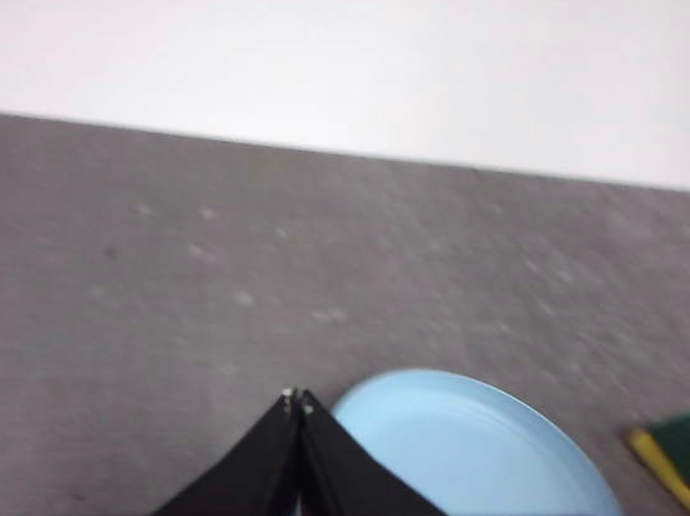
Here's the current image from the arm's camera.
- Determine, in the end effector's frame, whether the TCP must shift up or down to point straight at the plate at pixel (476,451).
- Down.
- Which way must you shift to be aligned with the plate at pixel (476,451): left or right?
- Right.
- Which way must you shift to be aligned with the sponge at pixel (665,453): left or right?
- Right.
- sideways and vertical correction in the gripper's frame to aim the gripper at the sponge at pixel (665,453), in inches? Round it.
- 11 in right, then 8 in down.
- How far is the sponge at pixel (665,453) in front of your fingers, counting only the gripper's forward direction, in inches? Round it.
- Roughly 10 in.
